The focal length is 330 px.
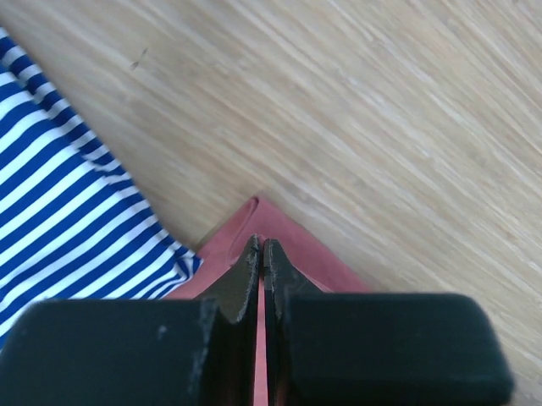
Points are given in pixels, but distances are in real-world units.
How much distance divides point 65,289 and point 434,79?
0.245 m

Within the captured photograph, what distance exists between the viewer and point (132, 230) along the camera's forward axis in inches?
6.43

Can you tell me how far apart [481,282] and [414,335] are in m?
0.267

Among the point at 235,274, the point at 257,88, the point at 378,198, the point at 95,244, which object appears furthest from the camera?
the point at 378,198

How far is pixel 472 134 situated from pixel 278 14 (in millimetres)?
151

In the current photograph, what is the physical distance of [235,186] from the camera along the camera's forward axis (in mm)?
202

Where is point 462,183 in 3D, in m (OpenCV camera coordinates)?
(0.133, -0.015, 0.230)

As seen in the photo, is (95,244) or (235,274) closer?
(235,274)

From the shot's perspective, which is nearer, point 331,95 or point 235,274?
point 235,274

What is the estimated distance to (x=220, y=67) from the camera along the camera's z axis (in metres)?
0.187

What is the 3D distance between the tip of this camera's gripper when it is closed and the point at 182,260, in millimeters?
59

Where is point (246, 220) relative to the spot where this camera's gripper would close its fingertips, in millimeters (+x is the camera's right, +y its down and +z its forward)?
(-12, -9, 54)

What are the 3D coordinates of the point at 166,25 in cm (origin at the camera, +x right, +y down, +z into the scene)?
(-5.7, -9.7, 17.8)

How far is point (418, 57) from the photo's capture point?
20.6cm

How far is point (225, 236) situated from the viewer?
203 millimetres

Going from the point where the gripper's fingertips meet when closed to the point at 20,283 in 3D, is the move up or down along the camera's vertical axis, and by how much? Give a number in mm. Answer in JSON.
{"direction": "down", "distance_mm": 21}

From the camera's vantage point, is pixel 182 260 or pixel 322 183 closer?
pixel 182 260

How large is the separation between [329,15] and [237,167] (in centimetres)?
10.3

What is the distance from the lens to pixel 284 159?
0.204 meters

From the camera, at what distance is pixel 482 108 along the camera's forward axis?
0.221 meters

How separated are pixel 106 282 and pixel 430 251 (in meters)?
0.209

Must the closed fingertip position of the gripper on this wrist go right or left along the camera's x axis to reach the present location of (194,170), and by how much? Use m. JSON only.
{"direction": "left", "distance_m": 0.042}

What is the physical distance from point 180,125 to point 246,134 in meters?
0.038

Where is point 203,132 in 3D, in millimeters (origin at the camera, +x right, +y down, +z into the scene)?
(-39, -42, 192)

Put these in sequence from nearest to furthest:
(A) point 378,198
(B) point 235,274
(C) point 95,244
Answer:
(B) point 235,274
(C) point 95,244
(A) point 378,198

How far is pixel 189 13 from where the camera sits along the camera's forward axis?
178 mm

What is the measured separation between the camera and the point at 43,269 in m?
0.163
